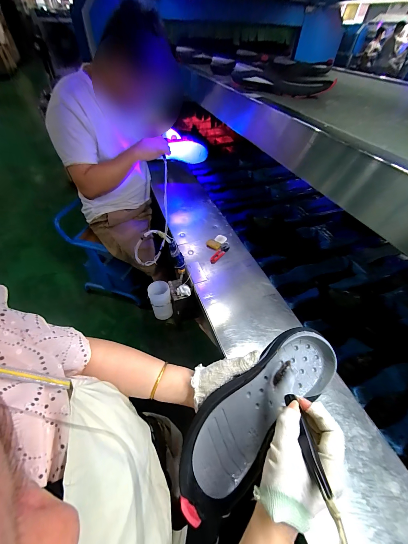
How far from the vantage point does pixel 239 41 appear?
3.783 ft

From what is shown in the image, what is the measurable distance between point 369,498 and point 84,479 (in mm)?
490

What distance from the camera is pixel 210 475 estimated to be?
0.306 m

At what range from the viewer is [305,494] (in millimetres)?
219

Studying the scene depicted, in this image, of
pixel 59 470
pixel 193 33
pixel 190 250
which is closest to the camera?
pixel 59 470

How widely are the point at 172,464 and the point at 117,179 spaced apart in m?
0.836

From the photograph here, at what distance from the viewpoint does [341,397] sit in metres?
0.495

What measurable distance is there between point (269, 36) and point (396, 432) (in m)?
1.736

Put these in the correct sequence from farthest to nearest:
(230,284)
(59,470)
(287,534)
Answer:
(230,284), (287,534), (59,470)

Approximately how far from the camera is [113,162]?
2.615ft

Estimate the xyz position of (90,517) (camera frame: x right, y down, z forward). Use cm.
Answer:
(-9.0, 19.4, 17.7)

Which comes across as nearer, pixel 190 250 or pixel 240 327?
pixel 240 327

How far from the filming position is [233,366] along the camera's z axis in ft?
1.153

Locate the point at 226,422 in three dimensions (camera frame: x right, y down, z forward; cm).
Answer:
(3.4, 22.1, 32.8)

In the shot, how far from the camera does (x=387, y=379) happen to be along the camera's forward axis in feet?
1.823

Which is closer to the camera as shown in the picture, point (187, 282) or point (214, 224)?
point (187, 282)

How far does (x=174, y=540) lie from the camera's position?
335 millimetres

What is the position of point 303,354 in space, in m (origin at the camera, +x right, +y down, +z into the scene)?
(0.163, 0.135, 0.365)

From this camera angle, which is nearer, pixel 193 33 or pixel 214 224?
pixel 214 224

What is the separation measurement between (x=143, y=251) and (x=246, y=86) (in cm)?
71.2

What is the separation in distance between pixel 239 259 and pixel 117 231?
1.909ft

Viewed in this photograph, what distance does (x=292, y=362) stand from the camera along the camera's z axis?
359mm

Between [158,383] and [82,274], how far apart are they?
1283 mm
